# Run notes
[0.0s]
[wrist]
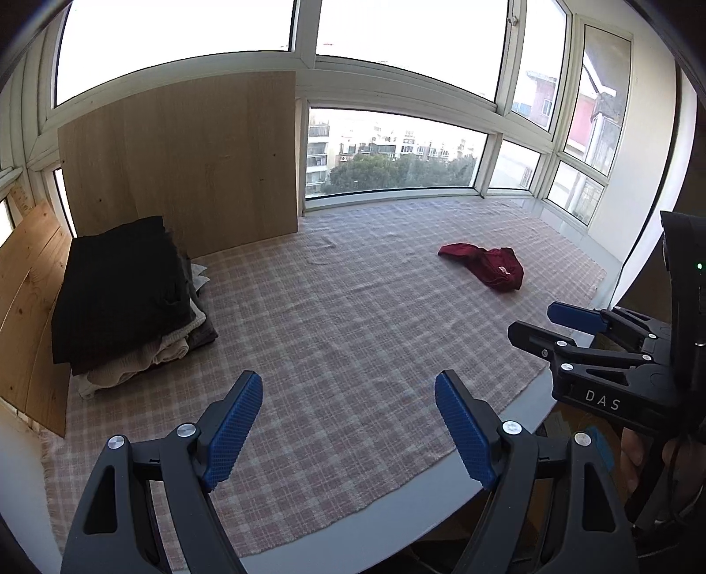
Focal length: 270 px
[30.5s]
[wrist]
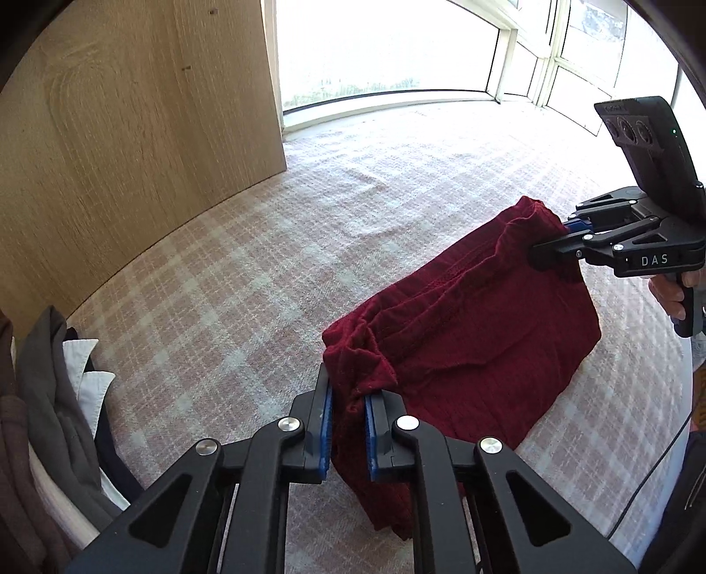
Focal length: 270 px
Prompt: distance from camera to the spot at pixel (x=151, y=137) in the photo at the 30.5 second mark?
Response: Seen from the camera, the spot at pixel (x=151, y=137) in the photo at the 30.5 second mark lies at a depth of 15.6 centimetres.

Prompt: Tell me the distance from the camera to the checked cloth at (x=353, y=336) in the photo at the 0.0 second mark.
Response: In camera coordinates, the checked cloth at (x=353, y=336) in the photo at the 0.0 second mark has a depth of 44.6 centimetres.

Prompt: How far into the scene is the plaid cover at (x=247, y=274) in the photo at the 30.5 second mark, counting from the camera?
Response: In camera coordinates, the plaid cover at (x=247, y=274) in the photo at the 30.5 second mark has a depth of 19.8 centimetres.

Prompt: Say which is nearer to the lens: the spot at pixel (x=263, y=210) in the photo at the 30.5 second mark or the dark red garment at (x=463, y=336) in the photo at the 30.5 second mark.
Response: Comparing the spot at pixel (x=263, y=210) in the photo at the 30.5 second mark with the dark red garment at (x=463, y=336) in the photo at the 30.5 second mark, the nearer to the camera is the dark red garment at (x=463, y=336) in the photo at the 30.5 second mark.

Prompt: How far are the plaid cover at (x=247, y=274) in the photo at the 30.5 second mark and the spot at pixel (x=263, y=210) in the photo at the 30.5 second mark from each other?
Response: The straight-line distance between the plaid cover at (x=247, y=274) in the photo at the 30.5 second mark and the spot at pixel (x=263, y=210) in the photo at the 30.5 second mark is 7.8 centimetres.

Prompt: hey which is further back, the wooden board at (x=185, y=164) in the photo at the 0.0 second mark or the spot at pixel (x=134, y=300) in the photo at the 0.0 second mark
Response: Looking at the wooden board at (x=185, y=164) in the photo at the 0.0 second mark and the spot at pixel (x=134, y=300) in the photo at the 0.0 second mark, the one further back is the wooden board at (x=185, y=164) in the photo at the 0.0 second mark.

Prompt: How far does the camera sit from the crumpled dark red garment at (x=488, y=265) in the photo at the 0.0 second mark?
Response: The crumpled dark red garment at (x=488, y=265) in the photo at the 0.0 second mark sits 61.1 centimetres from the camera.

